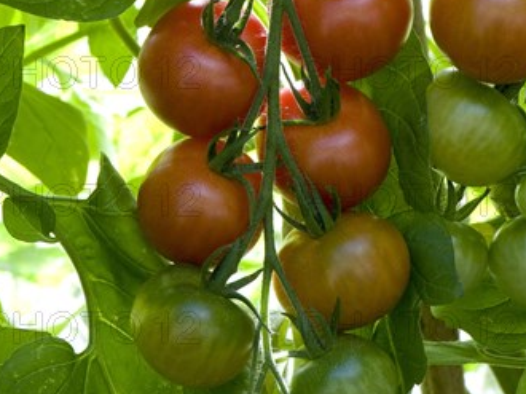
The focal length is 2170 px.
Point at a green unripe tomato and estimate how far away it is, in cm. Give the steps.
Pixel: (190, 329)
Endpoints: (141, 287), (241, 370)
Size in the image = sqrt((241 - 141)^2 + (370 - 287)^2) = 130 px
True size ≈ 2.7 cm
Depth = focal length * true size / size in the image = 2170 * 2.7 / 130 = 45.1 cm
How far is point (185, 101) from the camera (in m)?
0.469
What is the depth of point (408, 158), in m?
0.486
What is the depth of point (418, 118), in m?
0.484
